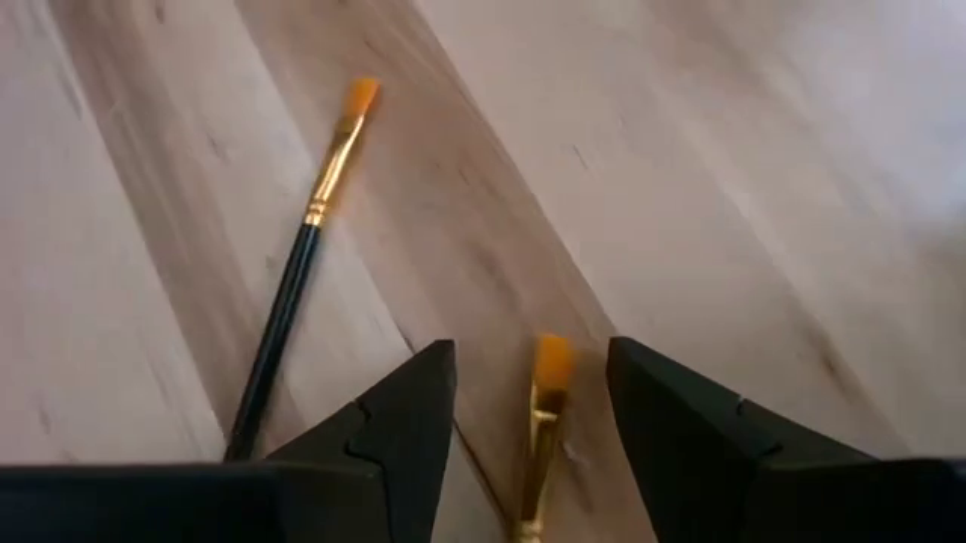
the thin paintbrush at [364, 91] distance (gripper tips): 3 in
depth reading for the orange-tipped brush at [554, 355]: 4 in
